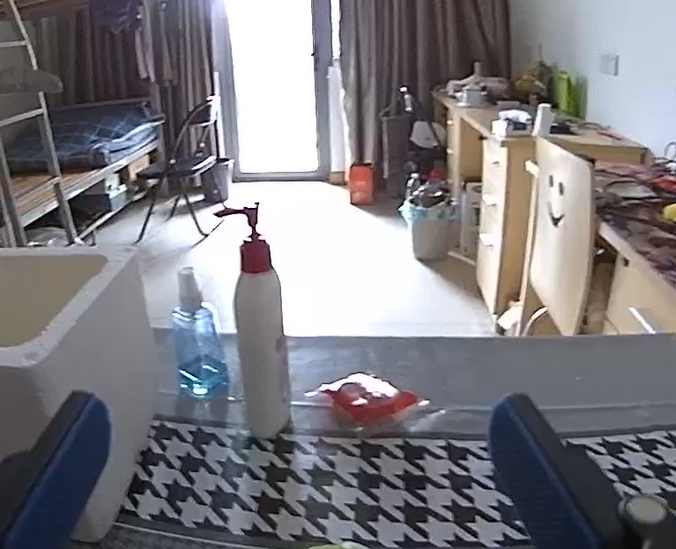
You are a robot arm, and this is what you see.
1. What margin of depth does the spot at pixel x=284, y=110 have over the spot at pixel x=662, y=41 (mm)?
Just about 2367 millimeters.
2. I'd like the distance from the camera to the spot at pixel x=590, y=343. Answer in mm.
564 millimeters or so.
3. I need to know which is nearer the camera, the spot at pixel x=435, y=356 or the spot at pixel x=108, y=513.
Closer: the spot at pixel x=108, y=513
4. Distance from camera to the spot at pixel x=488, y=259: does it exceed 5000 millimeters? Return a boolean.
false
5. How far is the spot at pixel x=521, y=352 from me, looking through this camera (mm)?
557 millimeters, roughly.
